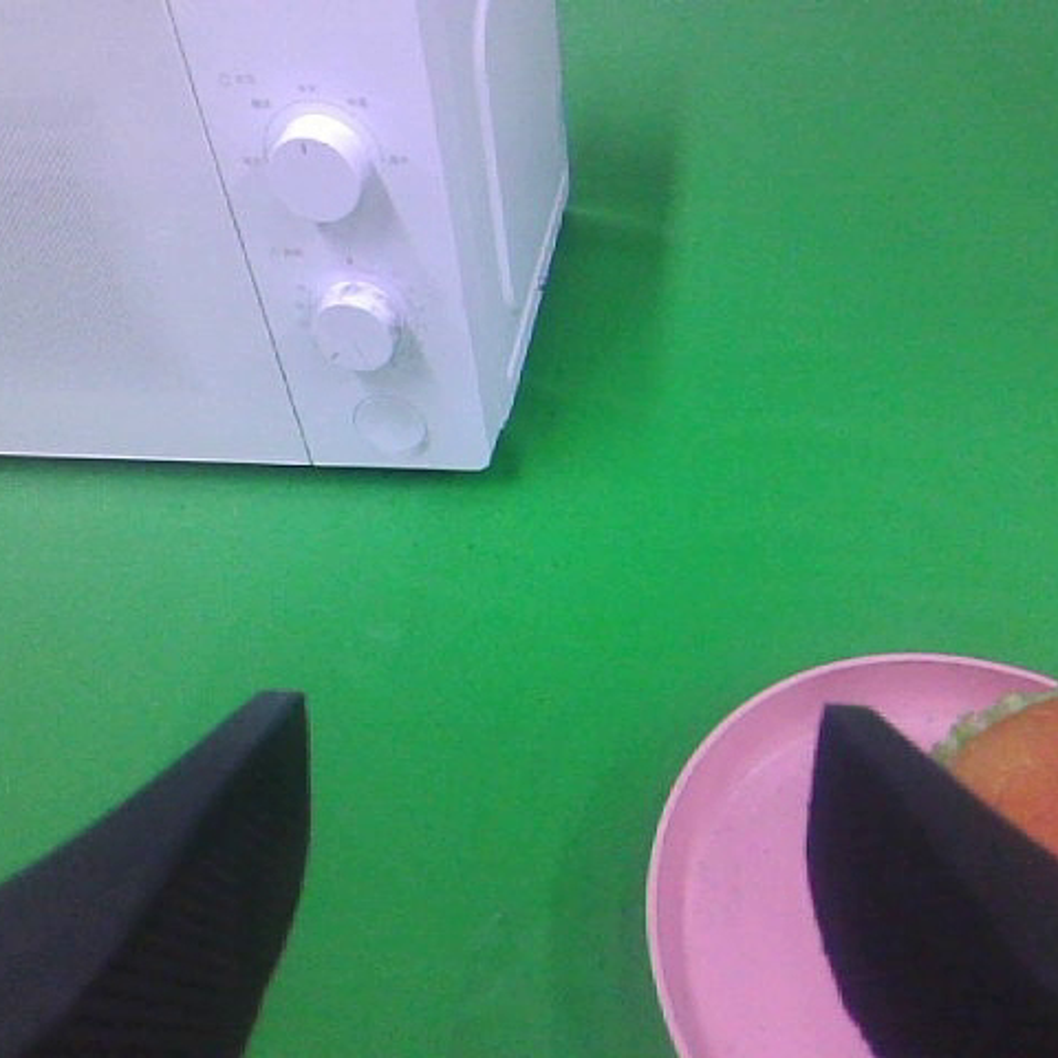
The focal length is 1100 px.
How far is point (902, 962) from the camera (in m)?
0.108
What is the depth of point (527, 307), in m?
0.605
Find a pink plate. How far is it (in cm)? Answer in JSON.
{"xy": [741, 975], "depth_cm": 36.4}
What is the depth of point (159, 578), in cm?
54.6
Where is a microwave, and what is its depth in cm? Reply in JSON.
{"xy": [175, 230], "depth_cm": 45.7}
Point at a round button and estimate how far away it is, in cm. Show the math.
Pixel: (316, 155)
Endpoints: (283, 201), (353, 131)
Apparent size = √((353 - 283)² + (201 - 131)²) = 99 px
Actual size ≈ 3.8 cm
Depth = focal length × actual size / apparent size = 1100 × 3.8 / 99 = 42.2 cm
